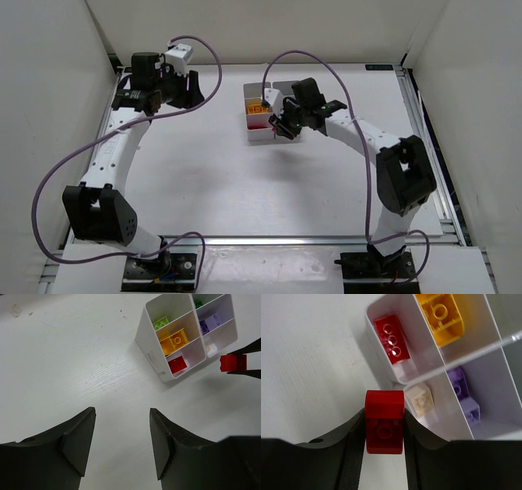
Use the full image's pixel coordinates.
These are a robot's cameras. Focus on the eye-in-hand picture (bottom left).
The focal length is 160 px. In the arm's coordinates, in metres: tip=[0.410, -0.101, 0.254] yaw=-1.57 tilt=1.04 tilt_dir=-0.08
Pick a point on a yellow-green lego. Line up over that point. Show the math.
Yellow-green lego: pixel (161, 322)
Going straight down, the gripper lands at: (112, 415)
Error right in the picture ≈ 0.108 m
Error up in the picture ≈ 0.214 m
Picture right, in the arm's axes = (cos(yaw), sin(yaw)) = (cos(-1.57), sin(-1.57)) = (0.001, -1.000)
Picture up, in the arm's axes = (-sin(yaw), cos(yaw)) = (1.000, 0.001)
Move = error right × picture right + error up × picture up = 0.108 × (0.001, -1.000) + 0.214 × (1.000, 0.001) = (0.214, -0.108) m
Goal = tip + move = (0.410, -0.101) + (0.214, -0.108) = (0.624, -0.209) m
Distance to move = √(0.214² + (-0.108)²) = 0.240 m
Lined up to begin with (within 0.02 m)? 0.240 ≥ 0.02, so no
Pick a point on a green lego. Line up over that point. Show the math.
Green lego: pixel (198, 303)
Going straight down, the gripper lands at: (112, 415)
Error right in the picture ≈ 0.208 m
Error up in the picture ≈ 0.277 m
Picture right, in the arm's axes = (cos(yaw), sin(yaw)) = (cos(-1.57), sin(-1.57)) = (0.001, -1.000)
Picture up, in the arm's axes = (-sin(yaw), cos(yaw)) = (1.000, 0.001)
Move = error right × picture right + error up × picture up = 0.208 × (0.001, -1.000) + 0.277 × (1.000, 0.001) = (0.277, -0.208) m
Goal = tip + move = (0.410, -0.101) + (0.277, -0.208) = (0.687, -0.309) m
Distance to move = √(0.277² + (-0.208)²) = 0.346 m
Lined up to begin with (within 0.02 m)? 0.346 ≥ 0.02, so no
